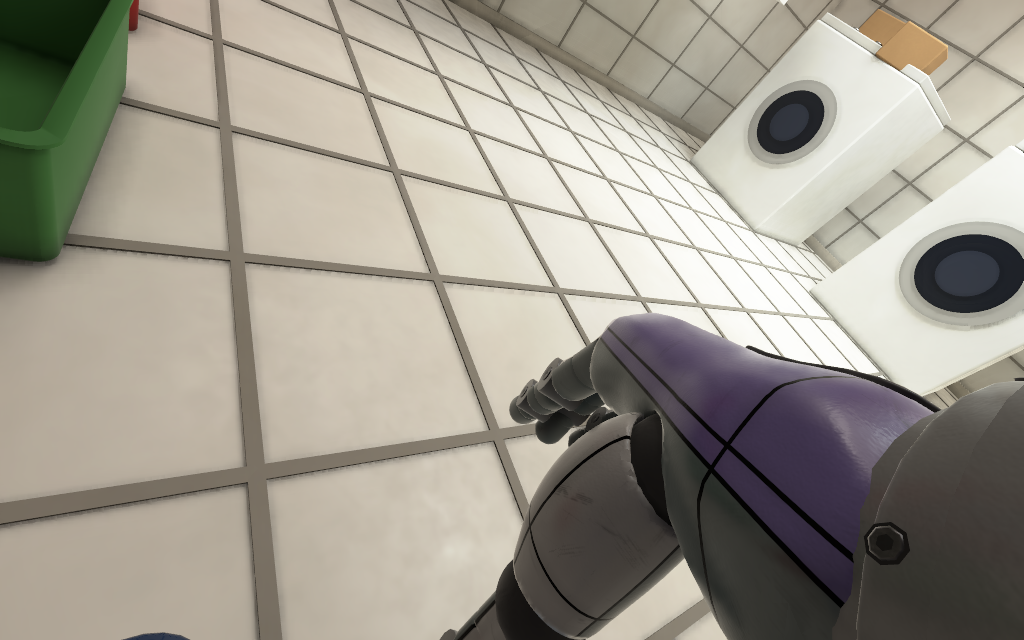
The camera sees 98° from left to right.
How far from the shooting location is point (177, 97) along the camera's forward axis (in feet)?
2.408

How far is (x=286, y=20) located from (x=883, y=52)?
241.7cm

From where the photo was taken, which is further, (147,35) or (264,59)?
(264,59)

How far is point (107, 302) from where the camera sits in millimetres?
479

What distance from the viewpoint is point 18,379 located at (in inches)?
15.74

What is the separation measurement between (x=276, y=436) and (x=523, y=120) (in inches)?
54.65

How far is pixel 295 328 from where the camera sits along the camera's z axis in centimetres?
57.9

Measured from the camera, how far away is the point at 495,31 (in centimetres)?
220.7

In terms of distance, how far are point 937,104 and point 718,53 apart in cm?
128.7

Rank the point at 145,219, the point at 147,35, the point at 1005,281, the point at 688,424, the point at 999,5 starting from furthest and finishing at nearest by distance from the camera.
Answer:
the point at 999,5 → the point at 1005,281 → the point at 147,35 → the point at 145,219 → the point at 688,424

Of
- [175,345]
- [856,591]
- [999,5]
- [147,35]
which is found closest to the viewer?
[856,591]

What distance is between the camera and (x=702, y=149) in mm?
2656

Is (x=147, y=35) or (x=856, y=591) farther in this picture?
(x=147, y=35)

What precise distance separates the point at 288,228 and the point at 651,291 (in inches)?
35.83

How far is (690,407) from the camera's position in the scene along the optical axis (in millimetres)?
77

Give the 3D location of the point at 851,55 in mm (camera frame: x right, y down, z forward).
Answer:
(1583, -1234, 2100)

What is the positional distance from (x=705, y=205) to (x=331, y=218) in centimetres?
197.5

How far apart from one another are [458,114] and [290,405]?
1.058 m

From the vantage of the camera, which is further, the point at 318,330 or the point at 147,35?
the point at 147,35

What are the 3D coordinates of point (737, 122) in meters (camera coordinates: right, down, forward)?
(1.253, -1.097, 2.501)

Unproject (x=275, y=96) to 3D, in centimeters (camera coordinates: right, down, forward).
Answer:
(-46.3, -43.7, 88.1)

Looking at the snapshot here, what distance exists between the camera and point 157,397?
0.448 meters

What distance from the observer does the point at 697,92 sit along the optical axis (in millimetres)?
3148
